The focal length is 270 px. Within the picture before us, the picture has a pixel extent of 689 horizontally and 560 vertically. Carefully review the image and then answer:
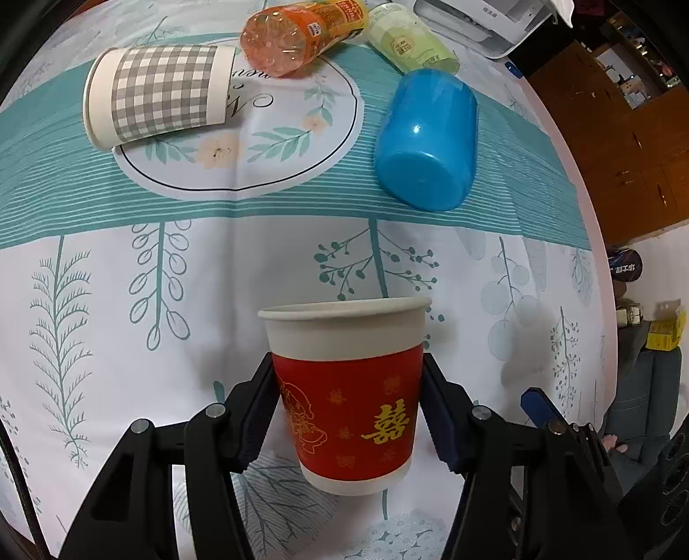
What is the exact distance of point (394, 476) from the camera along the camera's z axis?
8.8cm

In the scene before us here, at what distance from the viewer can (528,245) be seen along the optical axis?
0.23 m

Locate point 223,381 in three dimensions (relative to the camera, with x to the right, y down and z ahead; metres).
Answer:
(-0.061, 0.051, 0.120)

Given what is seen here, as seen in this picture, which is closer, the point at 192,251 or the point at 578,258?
the point at 192,251

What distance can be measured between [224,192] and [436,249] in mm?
141

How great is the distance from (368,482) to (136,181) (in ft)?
0.66

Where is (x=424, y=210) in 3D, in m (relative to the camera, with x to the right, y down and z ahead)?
(0.057, -0.050, 0.185)

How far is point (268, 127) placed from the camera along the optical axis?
0.16 m

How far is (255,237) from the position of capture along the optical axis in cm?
14.2

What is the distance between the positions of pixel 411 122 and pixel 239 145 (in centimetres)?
10.7

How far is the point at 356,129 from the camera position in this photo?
184mm

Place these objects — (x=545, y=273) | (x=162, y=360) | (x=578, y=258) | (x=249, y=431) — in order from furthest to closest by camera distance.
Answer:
(x=578, y=258) → (x=545, y=273) → (x=162, y=360) → (x=249, y=431)

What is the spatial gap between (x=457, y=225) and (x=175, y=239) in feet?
0.63

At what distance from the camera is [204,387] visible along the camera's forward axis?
0.382 feet

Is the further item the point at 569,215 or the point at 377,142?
the point at 569,215

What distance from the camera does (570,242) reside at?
0.27m

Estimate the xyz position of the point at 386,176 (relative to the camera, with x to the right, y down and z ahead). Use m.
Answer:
(0.025, -0.063, 0.156)

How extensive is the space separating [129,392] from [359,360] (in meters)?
0.12

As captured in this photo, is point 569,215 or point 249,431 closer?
point 249,431

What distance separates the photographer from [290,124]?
16.6 cm

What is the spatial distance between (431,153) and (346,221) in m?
0.07

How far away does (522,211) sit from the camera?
23.5 cm

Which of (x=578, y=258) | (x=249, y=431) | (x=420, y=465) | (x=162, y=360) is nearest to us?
(x=249, y=431)
